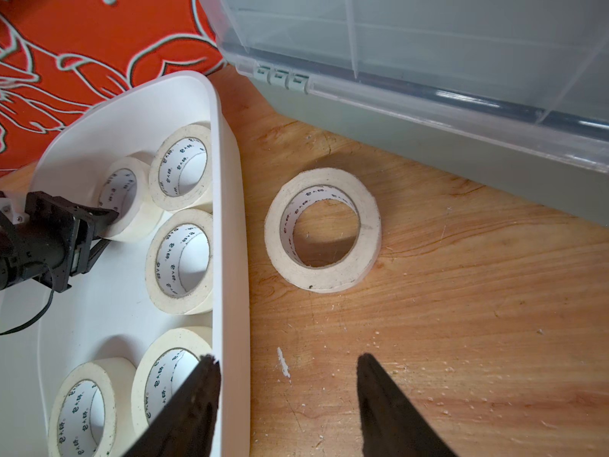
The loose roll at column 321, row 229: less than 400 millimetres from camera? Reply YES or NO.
YES
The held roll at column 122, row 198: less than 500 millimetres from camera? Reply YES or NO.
YES
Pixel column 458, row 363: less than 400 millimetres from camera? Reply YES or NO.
YES
